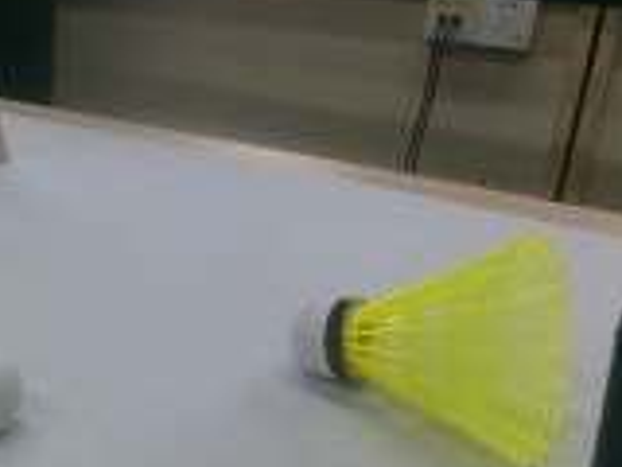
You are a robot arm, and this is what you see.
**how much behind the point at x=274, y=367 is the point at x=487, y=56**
Roughly 119.0 centimetres.

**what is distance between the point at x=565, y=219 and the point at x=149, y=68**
My estimate is 132.3 centimetres.

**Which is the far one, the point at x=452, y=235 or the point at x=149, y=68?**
The more distant is the point at x=149, y=68.

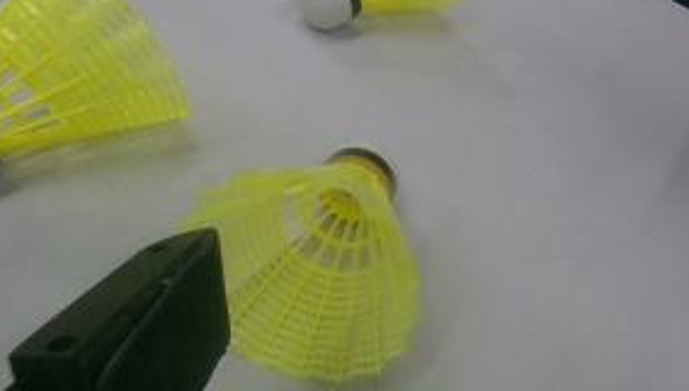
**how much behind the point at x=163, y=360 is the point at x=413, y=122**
Roughly 16.6 centimetres.

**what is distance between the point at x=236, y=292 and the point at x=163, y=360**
My estimate is 8.6 centimetres.

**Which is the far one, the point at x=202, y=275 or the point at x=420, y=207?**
The more distant is the point at x=420, y=207.

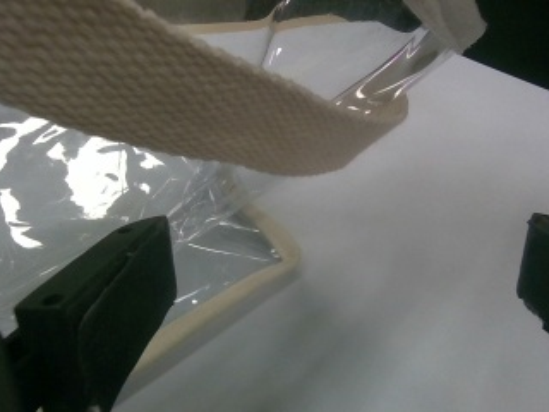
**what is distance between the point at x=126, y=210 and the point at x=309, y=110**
My estimate is 15.9 centimetres.

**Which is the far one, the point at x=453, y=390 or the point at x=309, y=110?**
The more distant is the point at x=453, y=390.

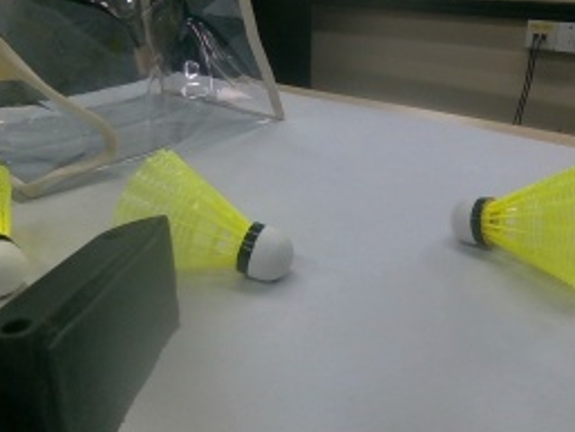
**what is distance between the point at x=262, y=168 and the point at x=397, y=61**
My estimate is 135.4 centimetres.

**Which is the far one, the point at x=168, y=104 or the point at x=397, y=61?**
The more distant is the point at x=397, y=61.

